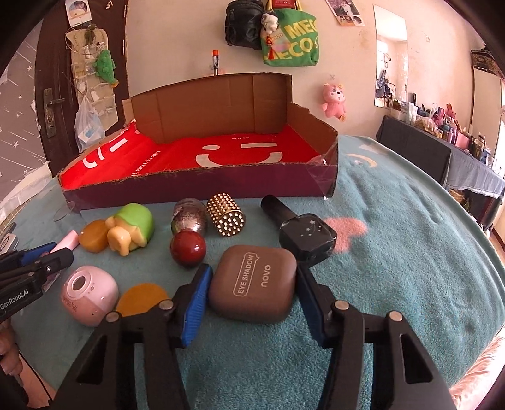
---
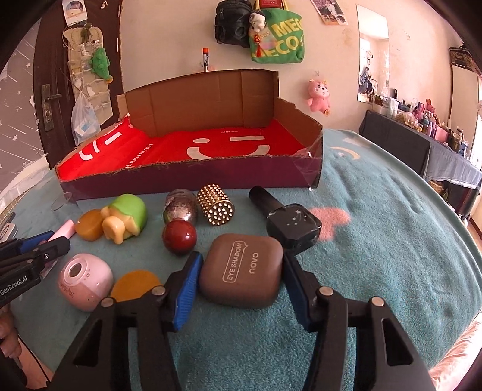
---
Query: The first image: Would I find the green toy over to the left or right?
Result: left
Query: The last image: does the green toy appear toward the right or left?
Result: left
